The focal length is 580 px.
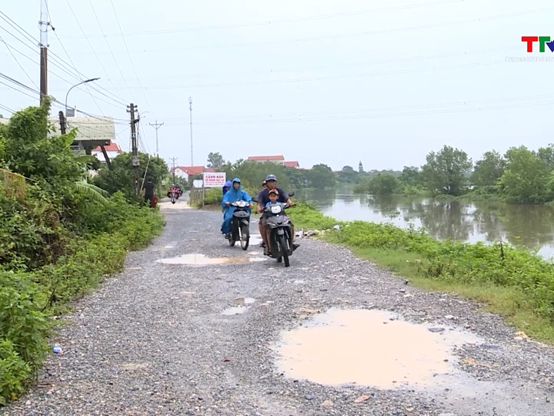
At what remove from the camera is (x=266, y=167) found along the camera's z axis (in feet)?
203

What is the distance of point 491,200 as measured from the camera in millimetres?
57431

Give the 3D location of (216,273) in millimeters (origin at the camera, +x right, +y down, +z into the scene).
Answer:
(-868, 944, 8337)

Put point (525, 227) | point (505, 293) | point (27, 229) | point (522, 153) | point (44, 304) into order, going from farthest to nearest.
1. point (522, 153)
2. point (525, 227)
3. point (27, 229)
4. point (505, 293)
5. point (44, 304)

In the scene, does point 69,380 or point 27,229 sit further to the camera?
point 27,229

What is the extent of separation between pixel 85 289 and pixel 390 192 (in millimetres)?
69424

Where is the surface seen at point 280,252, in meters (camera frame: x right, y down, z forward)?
(0.05, 0.69, 9.10)

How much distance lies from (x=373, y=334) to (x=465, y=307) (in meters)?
1.40

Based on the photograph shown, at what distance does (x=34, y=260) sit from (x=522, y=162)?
175 ft

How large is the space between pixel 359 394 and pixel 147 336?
2093 mm

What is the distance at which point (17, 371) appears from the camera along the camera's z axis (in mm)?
3360

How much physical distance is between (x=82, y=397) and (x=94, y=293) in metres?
3.63

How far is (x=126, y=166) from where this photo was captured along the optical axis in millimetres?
28313

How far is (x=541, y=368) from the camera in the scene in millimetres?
3894

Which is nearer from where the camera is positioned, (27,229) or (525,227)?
(27,229)

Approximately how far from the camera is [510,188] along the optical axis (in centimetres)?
5299

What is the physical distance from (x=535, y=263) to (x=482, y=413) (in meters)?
4.70

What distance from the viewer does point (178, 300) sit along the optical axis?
636 cm

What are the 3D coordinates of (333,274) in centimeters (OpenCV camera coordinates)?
(77, 92, 806)

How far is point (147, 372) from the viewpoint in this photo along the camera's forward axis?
12.8ft

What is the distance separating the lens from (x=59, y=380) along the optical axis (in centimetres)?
369

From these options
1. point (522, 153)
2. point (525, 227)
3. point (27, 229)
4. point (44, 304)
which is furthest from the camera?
point (522, 153)

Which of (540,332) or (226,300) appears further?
(226,300)
